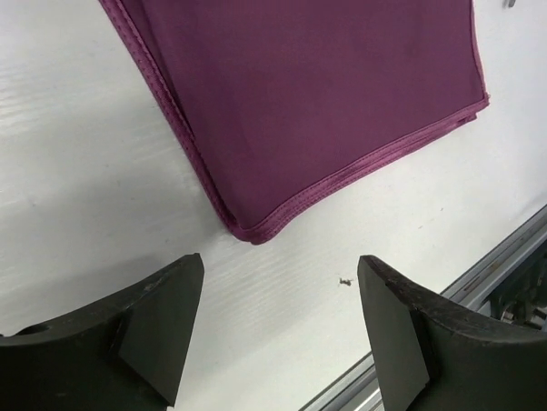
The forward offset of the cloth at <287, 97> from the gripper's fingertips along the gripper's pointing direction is 9 centimeters.
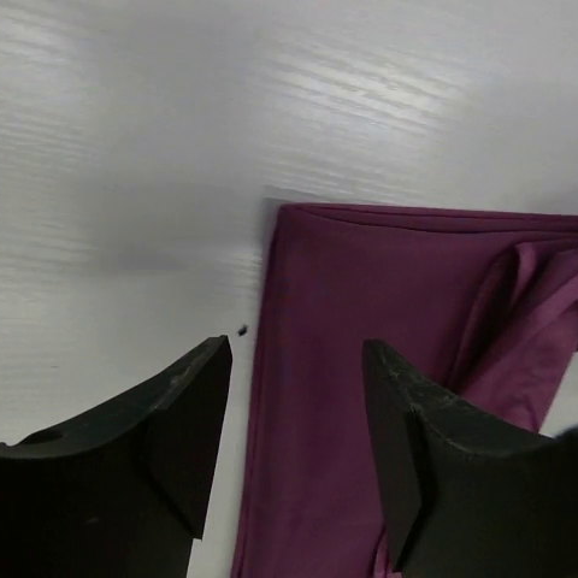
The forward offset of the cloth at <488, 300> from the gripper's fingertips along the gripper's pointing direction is 6 centimeters.
